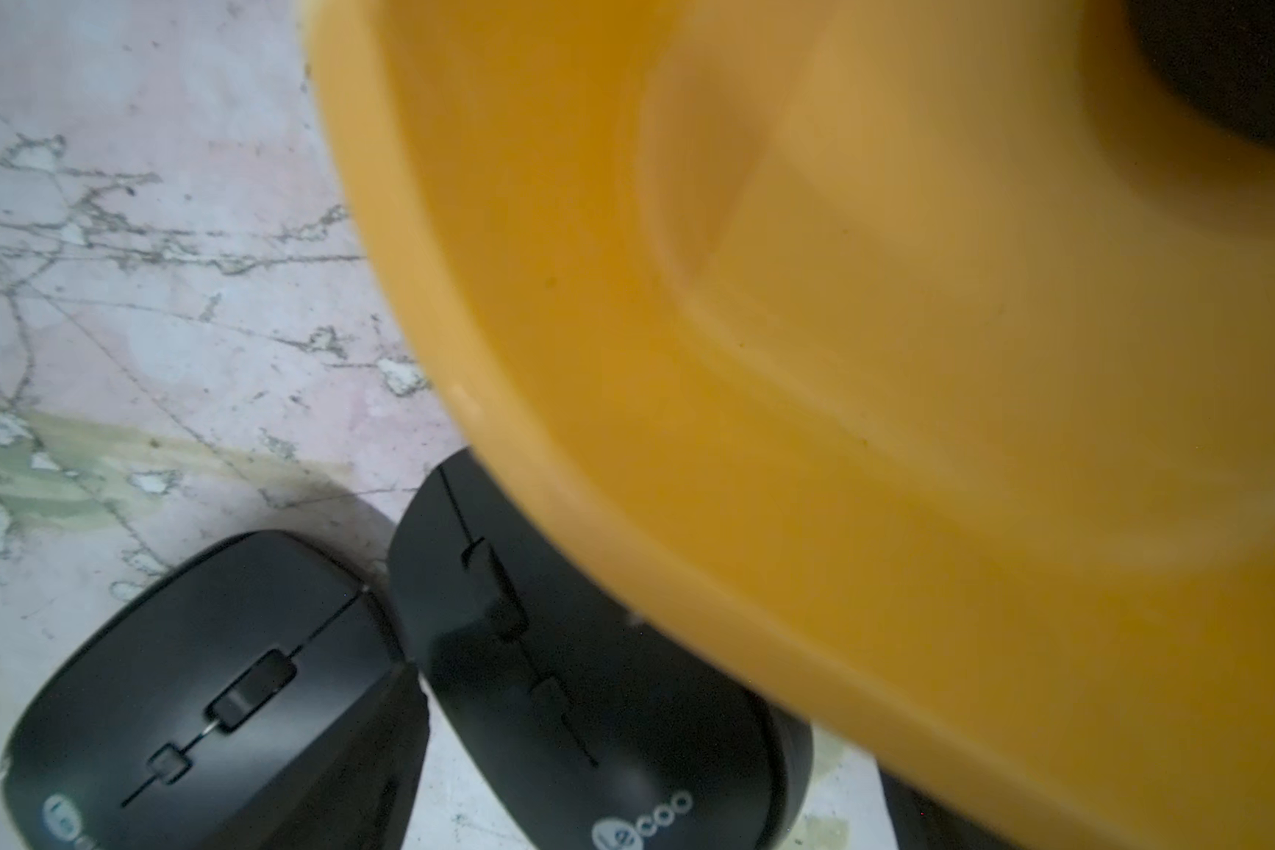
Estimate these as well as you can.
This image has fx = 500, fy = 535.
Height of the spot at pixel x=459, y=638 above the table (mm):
24
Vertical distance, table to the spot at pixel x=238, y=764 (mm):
26
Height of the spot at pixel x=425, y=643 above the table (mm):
22
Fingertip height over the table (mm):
19
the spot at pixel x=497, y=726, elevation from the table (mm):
28
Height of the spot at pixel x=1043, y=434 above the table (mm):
0
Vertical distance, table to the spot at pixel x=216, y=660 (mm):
23
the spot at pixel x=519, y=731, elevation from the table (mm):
29
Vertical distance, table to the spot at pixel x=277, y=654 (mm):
21
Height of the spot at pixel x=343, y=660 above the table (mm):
18
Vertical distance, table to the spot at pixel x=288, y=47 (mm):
0
